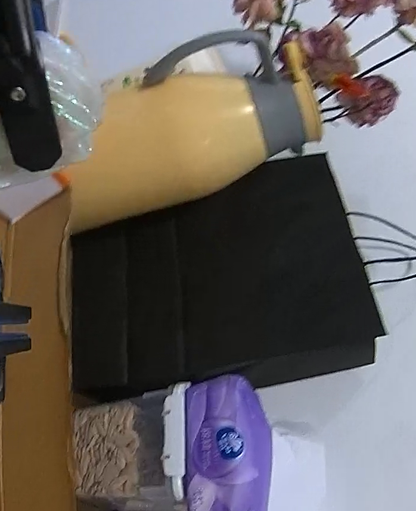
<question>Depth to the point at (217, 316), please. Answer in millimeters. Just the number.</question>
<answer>454</answer>
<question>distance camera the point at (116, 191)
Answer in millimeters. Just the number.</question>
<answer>438</answer>
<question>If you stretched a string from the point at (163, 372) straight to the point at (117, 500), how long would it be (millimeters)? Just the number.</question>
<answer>137</answer>
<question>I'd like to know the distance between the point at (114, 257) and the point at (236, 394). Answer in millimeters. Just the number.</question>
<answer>224</answer>
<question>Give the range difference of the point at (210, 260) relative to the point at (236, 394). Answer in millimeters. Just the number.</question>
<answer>95</answer>
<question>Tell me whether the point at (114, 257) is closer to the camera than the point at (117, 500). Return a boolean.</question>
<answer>False</answer>
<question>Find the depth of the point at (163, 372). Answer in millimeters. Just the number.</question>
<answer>434</answer>
